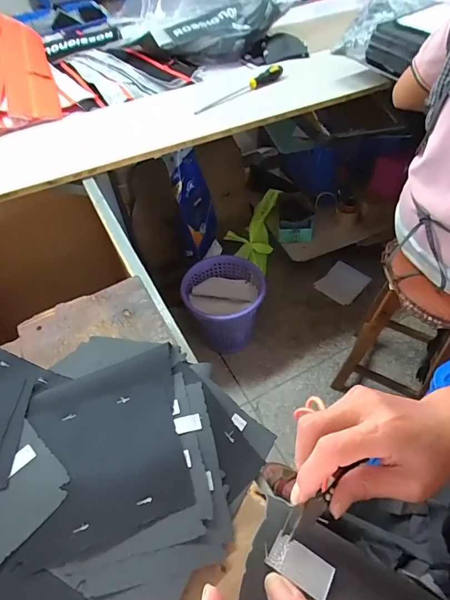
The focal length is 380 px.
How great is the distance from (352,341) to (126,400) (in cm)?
121.5

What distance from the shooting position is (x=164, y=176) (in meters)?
1.489

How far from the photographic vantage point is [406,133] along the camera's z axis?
1382 millimetres

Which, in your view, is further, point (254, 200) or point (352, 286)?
point (254, 200)

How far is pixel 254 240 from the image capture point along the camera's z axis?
1720 millimetres

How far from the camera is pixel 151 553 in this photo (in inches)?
15.22

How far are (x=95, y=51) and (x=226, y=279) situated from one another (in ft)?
3.467

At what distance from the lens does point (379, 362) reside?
4.752ft

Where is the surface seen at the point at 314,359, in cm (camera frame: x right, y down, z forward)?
(34.4, 22.9, 148.2)

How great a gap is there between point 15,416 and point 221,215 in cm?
152.8

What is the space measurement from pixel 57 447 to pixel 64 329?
0.224 metres

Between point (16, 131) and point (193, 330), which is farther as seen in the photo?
point (193, 330)

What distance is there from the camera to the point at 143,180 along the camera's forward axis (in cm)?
150.0

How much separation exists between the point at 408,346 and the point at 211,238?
2.859 ft

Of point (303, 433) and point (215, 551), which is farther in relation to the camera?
point (215, 551)

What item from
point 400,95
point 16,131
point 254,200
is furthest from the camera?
point 254,200

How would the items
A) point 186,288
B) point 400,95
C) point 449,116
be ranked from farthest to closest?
point 186,288
point 400,95
point 449,116

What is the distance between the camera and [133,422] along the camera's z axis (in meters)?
0.478

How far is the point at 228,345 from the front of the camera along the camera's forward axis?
146.9cm

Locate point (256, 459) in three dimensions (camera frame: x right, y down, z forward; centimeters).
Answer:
(3.9, 19.9, 47.8)

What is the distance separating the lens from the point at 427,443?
22.9cm

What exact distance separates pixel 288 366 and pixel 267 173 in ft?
3.177

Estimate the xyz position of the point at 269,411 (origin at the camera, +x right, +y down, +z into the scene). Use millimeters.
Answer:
(158, 394, 1352)
